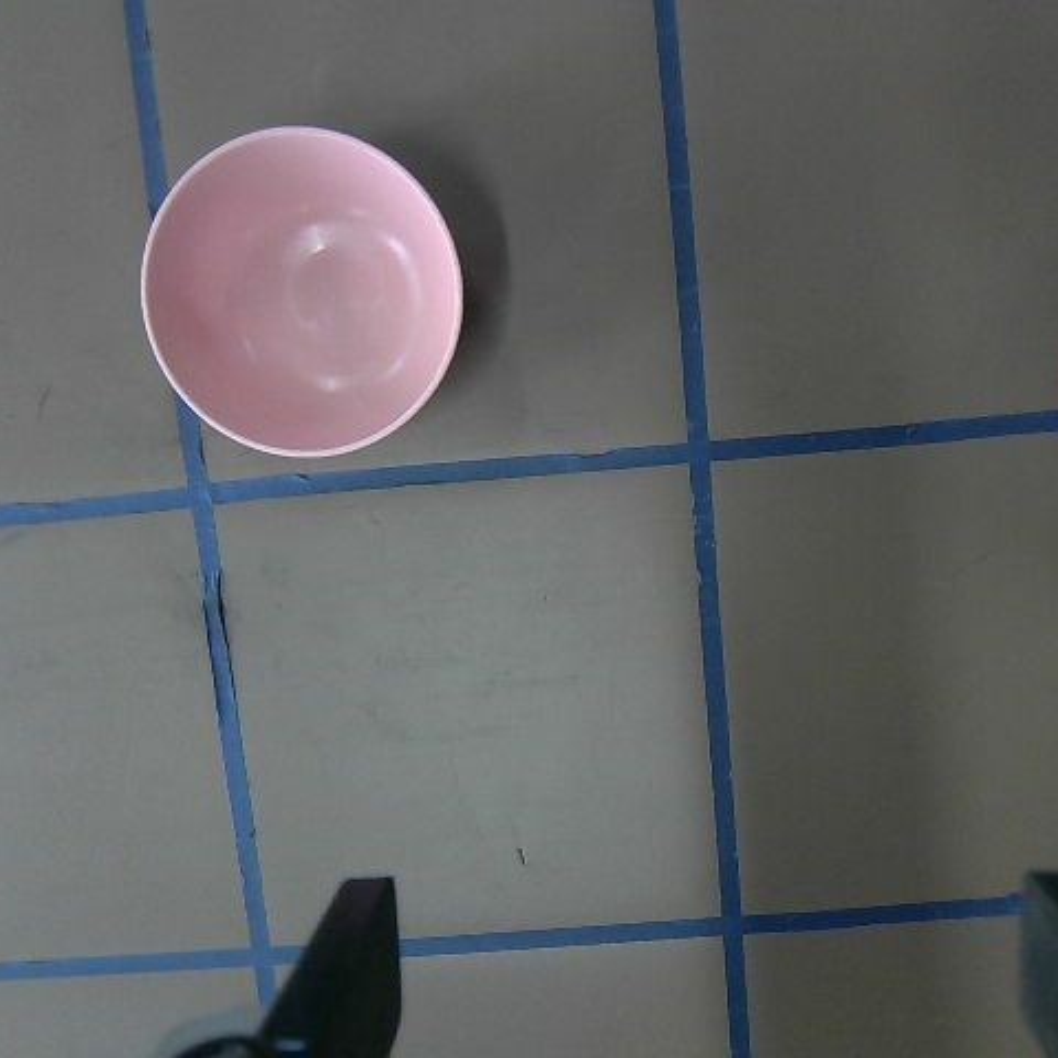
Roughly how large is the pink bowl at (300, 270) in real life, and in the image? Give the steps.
True size ≈ 13.4 cm
Opposite edges: (301, 128), (301, 455)
Size in the image = 455 − 128 = 327 px
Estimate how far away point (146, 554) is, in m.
0.50
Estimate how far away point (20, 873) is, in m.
0.52
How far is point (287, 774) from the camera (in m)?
0.51
